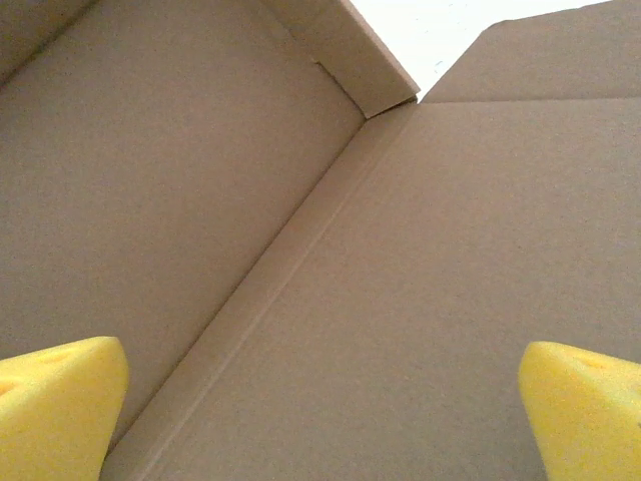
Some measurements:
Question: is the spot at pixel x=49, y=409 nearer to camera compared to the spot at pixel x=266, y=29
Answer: yes

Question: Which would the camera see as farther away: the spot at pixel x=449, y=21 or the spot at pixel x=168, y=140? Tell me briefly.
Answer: the spot at pixel x=449, y=21

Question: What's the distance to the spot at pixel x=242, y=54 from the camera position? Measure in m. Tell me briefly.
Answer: About 0.234 meters from the camera.

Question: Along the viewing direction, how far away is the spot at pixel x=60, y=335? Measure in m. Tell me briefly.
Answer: Approximately 0.200 meters.

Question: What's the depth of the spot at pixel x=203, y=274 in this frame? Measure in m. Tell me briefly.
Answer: 0.229 meters from the camera.

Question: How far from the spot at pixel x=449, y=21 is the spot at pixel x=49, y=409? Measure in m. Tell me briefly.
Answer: Around 0.335 meters, point to point.

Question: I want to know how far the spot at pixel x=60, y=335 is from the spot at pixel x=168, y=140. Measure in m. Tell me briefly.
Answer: Best guess: 0.117 meters.

